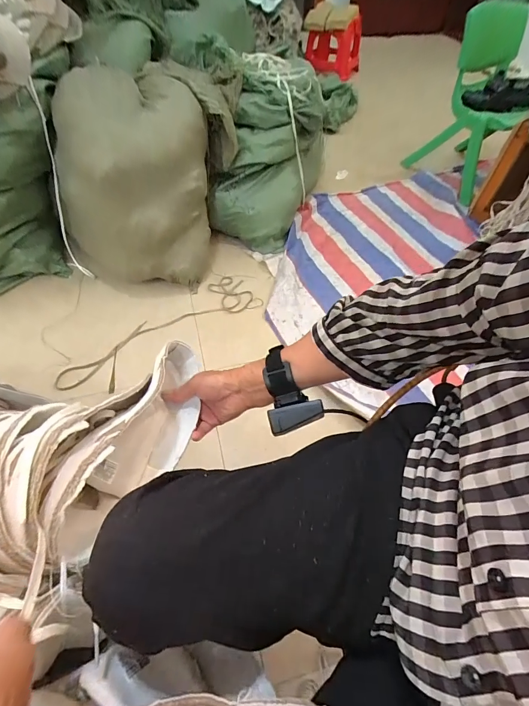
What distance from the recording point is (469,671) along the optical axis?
214mm

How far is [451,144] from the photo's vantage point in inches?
52.70

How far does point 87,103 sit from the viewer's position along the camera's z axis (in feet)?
2.59

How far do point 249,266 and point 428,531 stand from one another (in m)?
0.94

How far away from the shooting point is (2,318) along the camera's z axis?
1.01m

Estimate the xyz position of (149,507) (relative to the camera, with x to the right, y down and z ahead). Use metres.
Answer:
(-0.086, 0.115, 0.257)

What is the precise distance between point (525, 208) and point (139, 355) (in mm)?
1219

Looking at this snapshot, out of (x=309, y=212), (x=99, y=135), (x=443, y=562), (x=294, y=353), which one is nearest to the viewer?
(x=443, y=562)

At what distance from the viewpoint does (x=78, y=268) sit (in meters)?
1.09

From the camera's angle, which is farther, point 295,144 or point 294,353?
point 295,144

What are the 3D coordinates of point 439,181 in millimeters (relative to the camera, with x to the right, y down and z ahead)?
(648, -632, 1271)

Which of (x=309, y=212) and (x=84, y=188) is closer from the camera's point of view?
(x=84, y=188)

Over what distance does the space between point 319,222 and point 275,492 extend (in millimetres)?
1068

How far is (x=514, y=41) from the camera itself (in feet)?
3.99

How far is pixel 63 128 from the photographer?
0.86m

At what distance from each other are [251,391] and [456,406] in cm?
22.9

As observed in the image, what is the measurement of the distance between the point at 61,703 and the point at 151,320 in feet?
2.59

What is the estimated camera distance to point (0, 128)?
816 millimetres

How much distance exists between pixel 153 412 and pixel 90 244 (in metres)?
0.73

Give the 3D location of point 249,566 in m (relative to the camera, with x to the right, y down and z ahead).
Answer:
(-0.011, 0.154, 0.248)

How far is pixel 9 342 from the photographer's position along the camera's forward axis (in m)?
1.03

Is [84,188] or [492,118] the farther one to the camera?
[492,118]

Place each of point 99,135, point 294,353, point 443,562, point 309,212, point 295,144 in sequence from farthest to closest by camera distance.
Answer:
point 309,212, point 295,144, point 99,135, point 294,353, point 443,562
